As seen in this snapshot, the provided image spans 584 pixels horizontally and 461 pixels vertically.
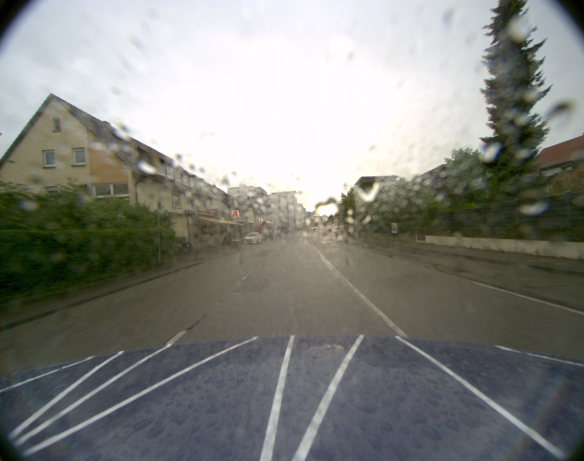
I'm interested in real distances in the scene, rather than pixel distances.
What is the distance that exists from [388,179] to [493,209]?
206 ft

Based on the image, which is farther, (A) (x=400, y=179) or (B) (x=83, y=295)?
(A) (x=400, y=179)

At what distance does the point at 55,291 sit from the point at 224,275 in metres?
4.58

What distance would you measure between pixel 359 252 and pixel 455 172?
28.9m

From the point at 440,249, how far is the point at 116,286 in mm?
16447

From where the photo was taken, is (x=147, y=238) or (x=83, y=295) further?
(x=147, y=238)

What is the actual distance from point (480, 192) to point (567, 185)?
19.4m

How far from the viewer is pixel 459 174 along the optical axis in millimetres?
30780

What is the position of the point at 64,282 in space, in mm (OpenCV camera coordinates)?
(-6481, 1401, 5819)

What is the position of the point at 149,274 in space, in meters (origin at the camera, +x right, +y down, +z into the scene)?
(-5.95, 1.74, 8.50)

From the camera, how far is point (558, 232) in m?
7.88

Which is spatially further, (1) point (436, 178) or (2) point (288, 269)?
(1) point (436, 178)

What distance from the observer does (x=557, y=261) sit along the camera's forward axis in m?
7.78

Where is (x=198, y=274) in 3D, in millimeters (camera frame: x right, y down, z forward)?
(-3919, 1732, 8490)

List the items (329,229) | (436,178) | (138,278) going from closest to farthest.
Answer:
1. (138,278)
2. (436,178)
3. (329,229)

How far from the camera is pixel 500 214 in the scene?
10895 millimetres

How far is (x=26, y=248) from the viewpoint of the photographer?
501cm

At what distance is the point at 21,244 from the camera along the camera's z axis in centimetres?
492

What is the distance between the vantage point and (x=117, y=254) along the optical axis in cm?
735

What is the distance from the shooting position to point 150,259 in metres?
9.10

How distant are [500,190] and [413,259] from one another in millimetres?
7844

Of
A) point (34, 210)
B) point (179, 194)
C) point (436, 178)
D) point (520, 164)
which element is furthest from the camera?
point (436, 178)

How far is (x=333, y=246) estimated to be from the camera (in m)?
20.0
